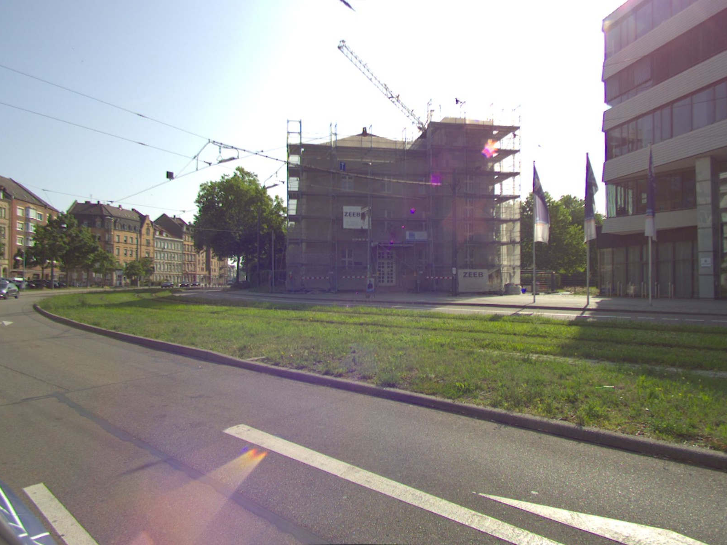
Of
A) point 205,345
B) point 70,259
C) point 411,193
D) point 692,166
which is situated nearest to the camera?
point 205,345

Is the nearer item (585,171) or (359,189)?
(585,171)

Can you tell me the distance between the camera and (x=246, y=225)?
2562 inches

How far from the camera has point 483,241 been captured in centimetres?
4116

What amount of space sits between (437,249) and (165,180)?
27269 millimetres

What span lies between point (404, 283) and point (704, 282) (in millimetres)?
21896

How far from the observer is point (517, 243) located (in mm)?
39960

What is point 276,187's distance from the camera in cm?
2040

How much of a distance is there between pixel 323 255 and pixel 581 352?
33127mm

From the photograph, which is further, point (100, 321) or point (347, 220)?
point (347, 220)

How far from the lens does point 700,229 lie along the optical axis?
26855 millimetres

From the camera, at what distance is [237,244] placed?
59398 millimetres

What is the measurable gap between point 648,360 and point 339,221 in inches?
1299

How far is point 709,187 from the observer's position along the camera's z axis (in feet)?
86.9

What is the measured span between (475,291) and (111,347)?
28.9m

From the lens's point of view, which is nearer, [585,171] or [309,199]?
[585,171]

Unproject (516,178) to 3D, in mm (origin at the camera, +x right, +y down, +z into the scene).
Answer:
(13692, -8198, 40486)

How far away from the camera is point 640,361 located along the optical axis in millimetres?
7208

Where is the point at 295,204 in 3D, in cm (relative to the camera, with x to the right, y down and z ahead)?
(-576, -557, 3831)

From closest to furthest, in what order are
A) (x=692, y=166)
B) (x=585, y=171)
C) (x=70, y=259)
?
1. (x=585, y=171)
2. (x=692, y=166)
3. (x=70, y=259)

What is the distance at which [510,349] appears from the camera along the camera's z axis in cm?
849

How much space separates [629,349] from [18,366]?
1091 centimetres

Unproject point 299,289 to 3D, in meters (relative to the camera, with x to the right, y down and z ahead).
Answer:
(-5.86, 1.47, 41.42)
